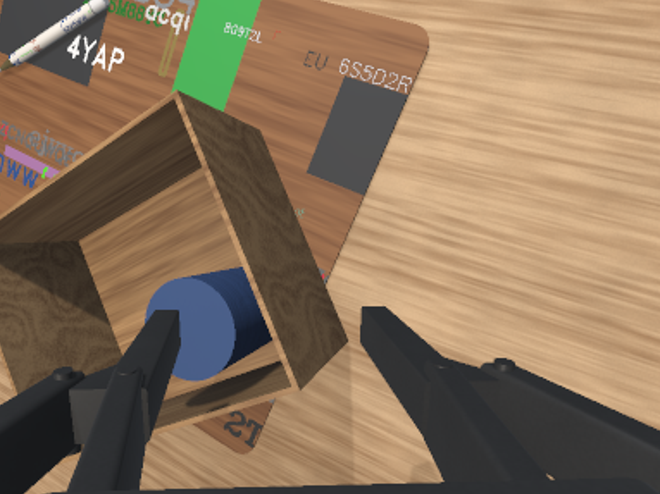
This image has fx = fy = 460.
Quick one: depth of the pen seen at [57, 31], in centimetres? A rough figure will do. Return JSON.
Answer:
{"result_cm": 30}
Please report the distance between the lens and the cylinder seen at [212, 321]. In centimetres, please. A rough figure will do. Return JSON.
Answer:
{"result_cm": 20}
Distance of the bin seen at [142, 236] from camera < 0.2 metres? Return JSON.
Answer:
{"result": false}
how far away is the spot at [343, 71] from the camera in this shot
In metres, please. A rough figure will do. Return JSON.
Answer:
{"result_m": 0.26}
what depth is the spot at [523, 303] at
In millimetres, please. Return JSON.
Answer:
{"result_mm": 249}
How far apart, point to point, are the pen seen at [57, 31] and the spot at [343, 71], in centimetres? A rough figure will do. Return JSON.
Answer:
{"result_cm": 20}
